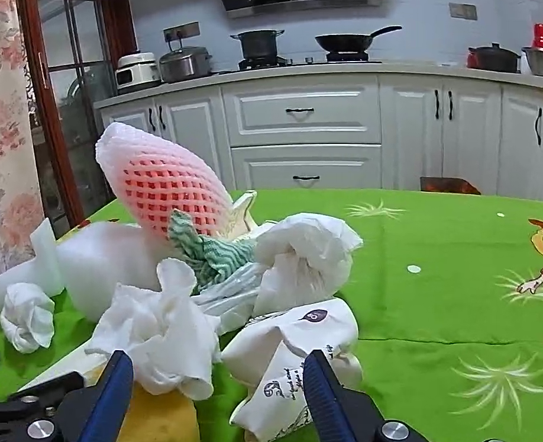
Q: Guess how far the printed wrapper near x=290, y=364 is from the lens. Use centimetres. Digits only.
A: 15.9
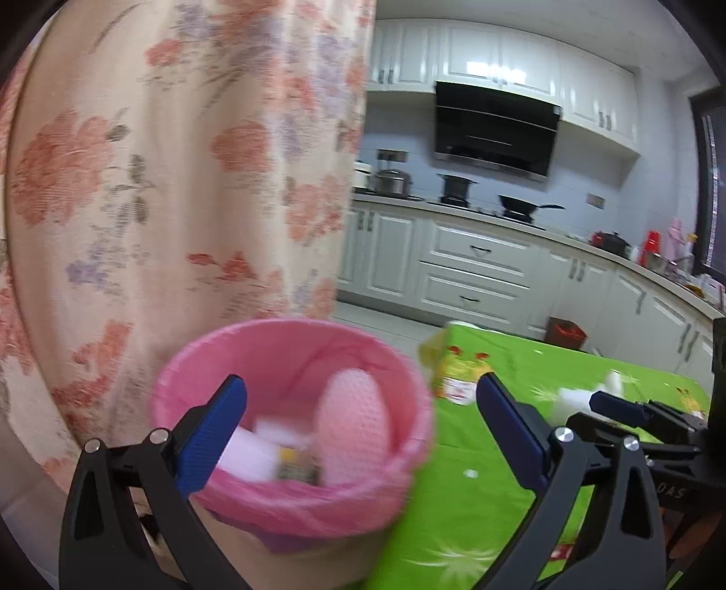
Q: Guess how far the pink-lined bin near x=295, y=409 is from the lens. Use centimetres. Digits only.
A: 35.0
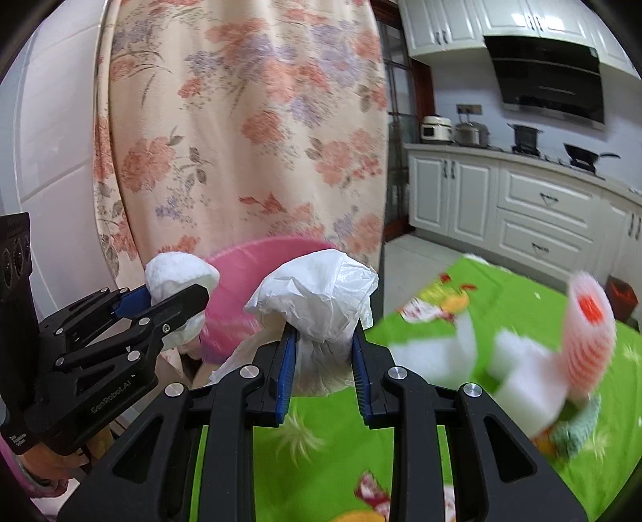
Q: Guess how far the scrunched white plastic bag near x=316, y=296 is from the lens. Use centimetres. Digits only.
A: 10.0
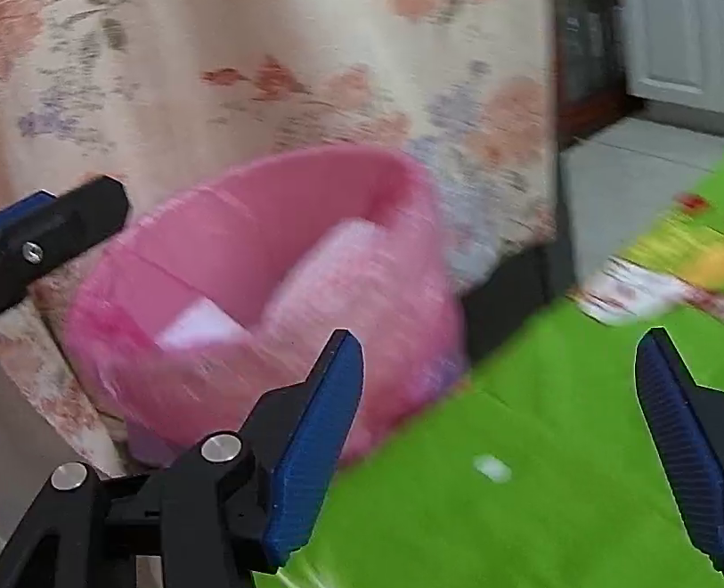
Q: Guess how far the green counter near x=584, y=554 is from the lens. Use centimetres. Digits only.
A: 18.3
